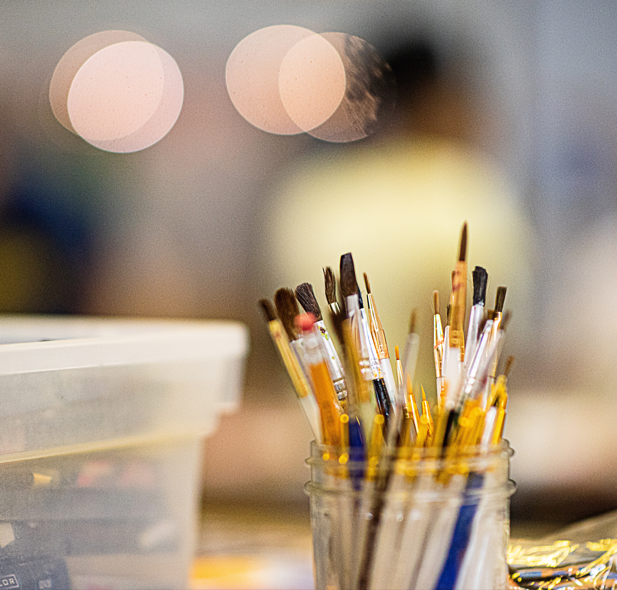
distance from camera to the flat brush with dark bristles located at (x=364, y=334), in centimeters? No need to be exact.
about 36 cm
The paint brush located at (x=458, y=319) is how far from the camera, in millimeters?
about 350 mm
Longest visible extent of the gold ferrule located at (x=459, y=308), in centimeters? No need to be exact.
about 3 cm
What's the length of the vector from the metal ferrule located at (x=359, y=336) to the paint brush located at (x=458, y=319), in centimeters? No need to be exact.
about 4 cm
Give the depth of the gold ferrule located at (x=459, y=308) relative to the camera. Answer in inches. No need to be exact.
about 14 in
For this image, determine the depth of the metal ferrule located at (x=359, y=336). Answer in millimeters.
about 355 mm
